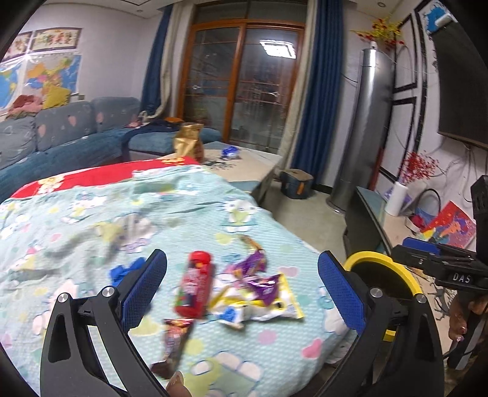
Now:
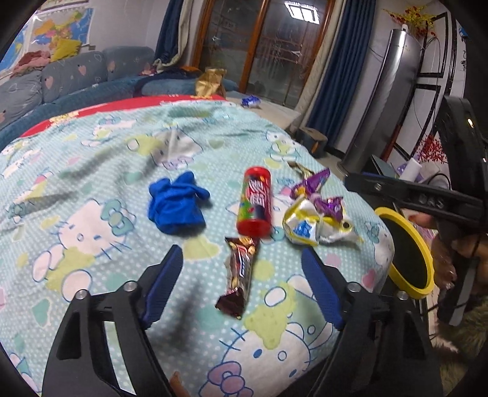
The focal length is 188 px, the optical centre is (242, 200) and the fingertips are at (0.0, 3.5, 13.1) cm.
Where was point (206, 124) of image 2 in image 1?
[164, 202]
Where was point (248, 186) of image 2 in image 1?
[185, 273]
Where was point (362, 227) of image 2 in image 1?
[313, 295]
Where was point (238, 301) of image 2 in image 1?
[165, 369]
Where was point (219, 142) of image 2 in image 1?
[175, 220]
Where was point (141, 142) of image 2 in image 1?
[104, 229]
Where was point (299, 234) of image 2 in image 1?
[224, 319]
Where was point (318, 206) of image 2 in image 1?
[249, 289]
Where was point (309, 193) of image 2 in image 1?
[245, 275]
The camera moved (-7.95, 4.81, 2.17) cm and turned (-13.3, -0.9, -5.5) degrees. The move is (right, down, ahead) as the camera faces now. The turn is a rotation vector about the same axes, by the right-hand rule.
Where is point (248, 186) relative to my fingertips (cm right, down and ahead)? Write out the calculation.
Match in image 1: (185, 273)
Lens distortion: too large to triangulate
Depth ≈ 20.9 cm
Right of the camera = (x - centre x) · depth / focal length = (248 - 242) · 20.9 / 188 = 0.7 cm
Down from the camera = (y - centre y) · depth / focal length = (186 - 200) · 20.9 / 188 = -1.6 cm
From the fingertips = (right, down, depth) - fingertips = (0.7, -1.6, 20.9) - (0.0, 3.5, 13.1) = (0.7, -5.1, 7.8) cm
Is that point where the fingertips would close? no
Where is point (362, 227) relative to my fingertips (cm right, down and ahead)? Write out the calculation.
Match in image 1: (313, 295)
Lens distortion: too large to triangulate
Depth ≈ 22.8 cm
Right of the camera ≈ 17.2 cm
Down from the camera ≈ 3.9 cm
From the fingertips = (right, down, depth) - fingertips = (17.2, 3.9, 22.8) - (0.0, 3.5, 13.1) = (17.2, 0.4, 9.7) cm
Is that point where the fingertips would close? no
